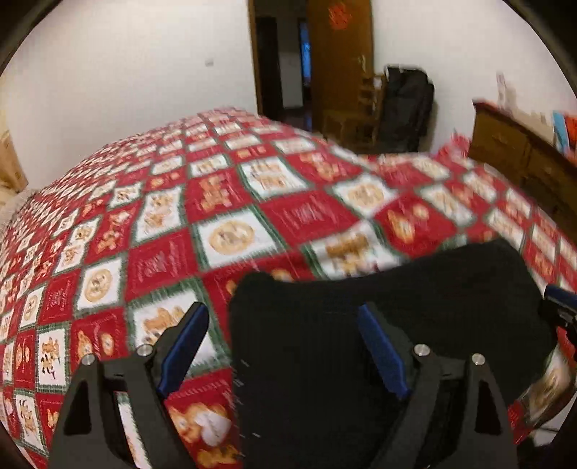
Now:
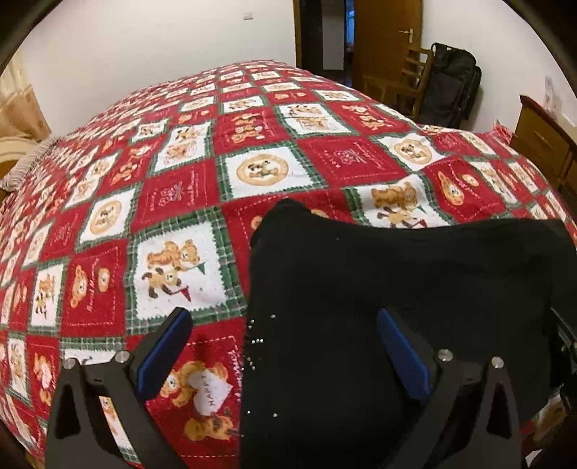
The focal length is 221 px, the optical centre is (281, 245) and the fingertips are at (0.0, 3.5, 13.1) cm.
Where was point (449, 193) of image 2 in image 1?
[400, 231]
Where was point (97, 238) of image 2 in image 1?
[94, 306]
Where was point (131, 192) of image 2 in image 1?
[118, 262]
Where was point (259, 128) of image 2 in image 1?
[226, 193]
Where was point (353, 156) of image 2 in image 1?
[310, 213]
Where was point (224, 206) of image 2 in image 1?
[204, 276]
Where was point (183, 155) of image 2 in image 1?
[160, 224]
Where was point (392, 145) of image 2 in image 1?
[346, 194]
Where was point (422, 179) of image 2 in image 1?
[373, 224]
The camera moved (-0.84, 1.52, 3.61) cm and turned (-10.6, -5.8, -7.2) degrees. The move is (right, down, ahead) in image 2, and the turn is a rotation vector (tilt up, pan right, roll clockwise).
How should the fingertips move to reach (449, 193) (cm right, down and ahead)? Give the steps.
In image 1: (400, 231)
Lens distortion: too large to triangulate
Depth ≈ 17.5 cm
Right of the camera ≈ 17.3 cm
Down from the camera ≈ -5.4 cm
From the fingertips = (right, down, depth) - fingertips = (17.3, -5.4, 17.5) - (0.0, 3.5, 13.1) = (17.3, -8.9, 4.4) cm
If I closed now, would that point be between the fingertips? no
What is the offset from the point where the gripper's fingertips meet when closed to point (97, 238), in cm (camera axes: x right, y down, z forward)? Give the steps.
In image 1: (94, 306)
Lens distortion: too large to triangulate
Depth ≈ 17.8 cm
Right of the camera ≈ -20.0 cm
Down from the camera ≈ -0.8 cm
From the fingertips = (right, down, depth) - fingertips = (-20.0, -0.8, 17.8) - (0.0, 3.5, 13.1) = (-20.0, -4.3, 4.7) cm
If I closed now, would that point be between the fingertips? no
